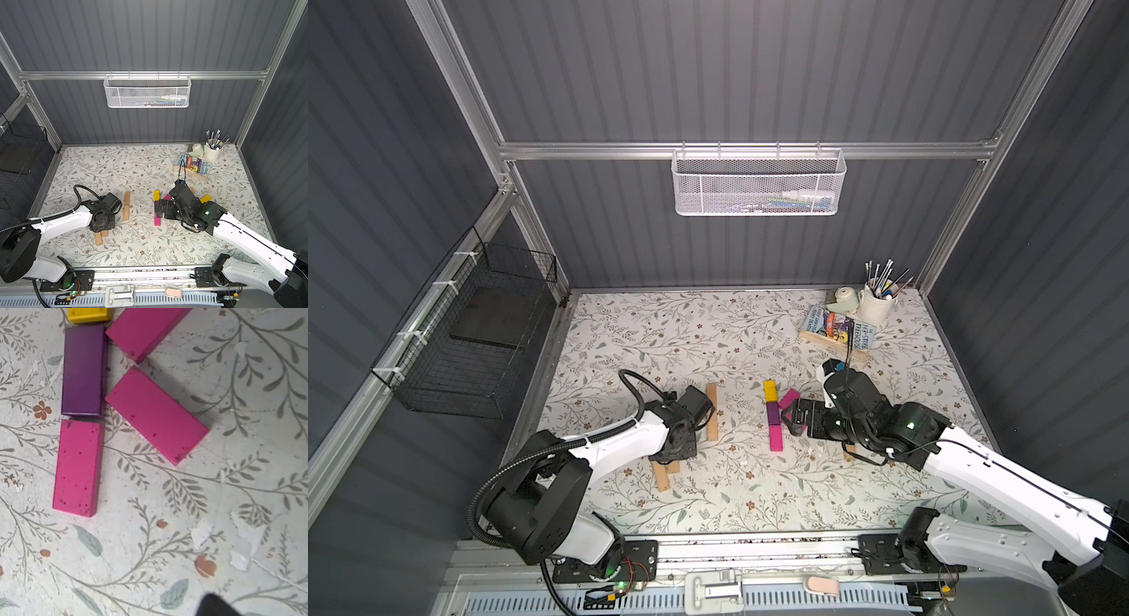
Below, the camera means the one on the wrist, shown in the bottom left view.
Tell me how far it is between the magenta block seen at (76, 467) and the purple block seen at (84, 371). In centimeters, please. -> Just about 6.4 centimeters.
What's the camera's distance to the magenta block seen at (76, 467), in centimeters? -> Around 24.6 centimeters.
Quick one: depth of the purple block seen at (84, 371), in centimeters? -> It's roughly 24.4 centimeters from the lens.
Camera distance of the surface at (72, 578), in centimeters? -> It's about 26.5 centimeters away.
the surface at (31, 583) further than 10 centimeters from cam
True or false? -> true
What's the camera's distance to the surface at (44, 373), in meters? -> I'd say 0.262 meters.
